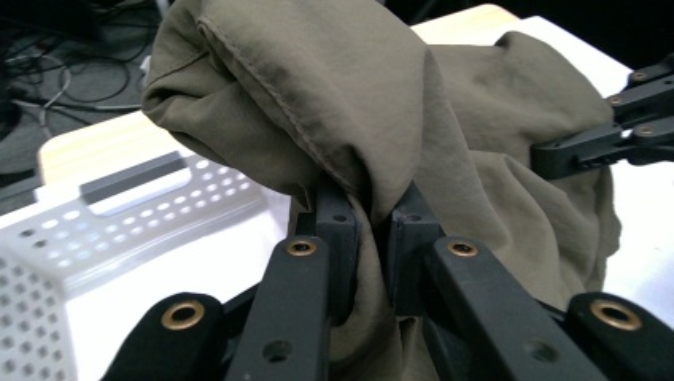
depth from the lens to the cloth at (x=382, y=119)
96 mm.
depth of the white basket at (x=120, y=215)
289 mm.
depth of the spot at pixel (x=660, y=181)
422 mm.
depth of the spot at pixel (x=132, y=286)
304 mm.
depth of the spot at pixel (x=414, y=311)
87 mm.
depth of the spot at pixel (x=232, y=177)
331 mm.
